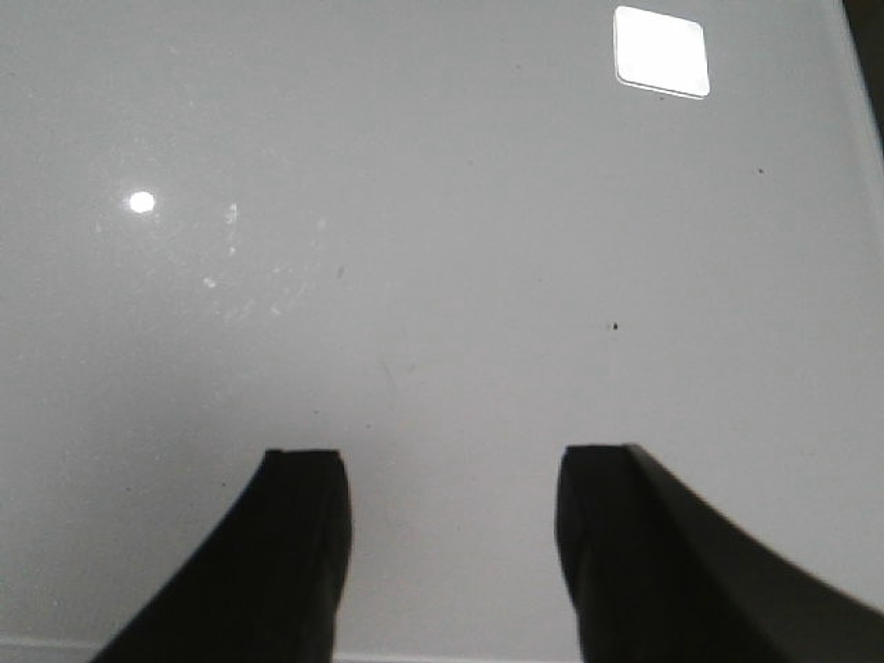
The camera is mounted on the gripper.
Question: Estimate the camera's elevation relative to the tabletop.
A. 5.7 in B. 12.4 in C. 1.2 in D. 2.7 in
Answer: B. 12.4 in

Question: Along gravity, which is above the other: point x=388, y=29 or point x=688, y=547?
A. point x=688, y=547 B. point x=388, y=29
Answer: A. point x=688, y=547

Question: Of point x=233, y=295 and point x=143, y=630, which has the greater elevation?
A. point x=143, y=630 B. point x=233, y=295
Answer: A. point x=143, y=630

